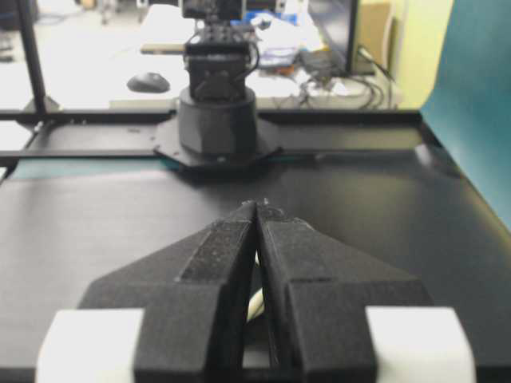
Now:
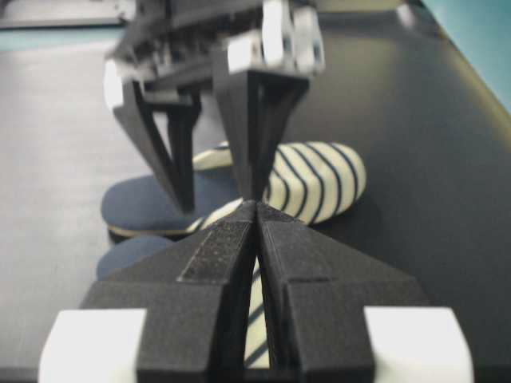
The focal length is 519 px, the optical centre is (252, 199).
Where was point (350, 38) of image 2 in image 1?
[370, 174]
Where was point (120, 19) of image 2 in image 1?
[155, 152]
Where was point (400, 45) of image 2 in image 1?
[419, 183]
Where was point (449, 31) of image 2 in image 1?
[465, 170]
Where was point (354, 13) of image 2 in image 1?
[374, 150]
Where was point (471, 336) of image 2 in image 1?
out of view
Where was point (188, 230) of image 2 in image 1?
hidden
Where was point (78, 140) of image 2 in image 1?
[108, 269]
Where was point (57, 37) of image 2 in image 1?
[95, 166]
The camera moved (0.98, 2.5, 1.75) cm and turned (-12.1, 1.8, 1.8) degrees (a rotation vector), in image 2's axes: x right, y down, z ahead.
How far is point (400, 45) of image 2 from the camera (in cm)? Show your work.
Same point in image 1: (419, 183)
Lens distortion: small
With the camera's turn undone = (419, 183) rotated by (12.1, -1.8, -1.8) degrees = (404, 66)
Shift in y = 66 − 45 = 21 px
Pixels from centre = 66 − 199 = -133 px
Depth = (focal length × move down − pixels from centre × move ahead) ÷ shift = (519 × 2.5 − (-133) × 1.75) ÷ 21 = (1297.5 − (-232.75)) ÷ 21 = 1530.25 ÷ 21 = 72.9 cm
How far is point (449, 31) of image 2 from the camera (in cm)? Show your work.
Same point in image 1: (465, 170)
Lens distortion: small
With the camera's turn undone = (465, 170) rotated by (12.1, -1.8, -1.8) degrees = (451, 51)
Shift in y = 51 − 31 = 20 px
Pixels from centre = 51 − 199 = -148 px
Depth = (focal length × move down − pixels from centre × move ahead) ÷ shift = (519 × 2.5 − (-148) × 1.75) ÷ 20 = (1297.5 − (-259)) ÷ 20 = 1556.5 ÷ 20 = 77.8 cm
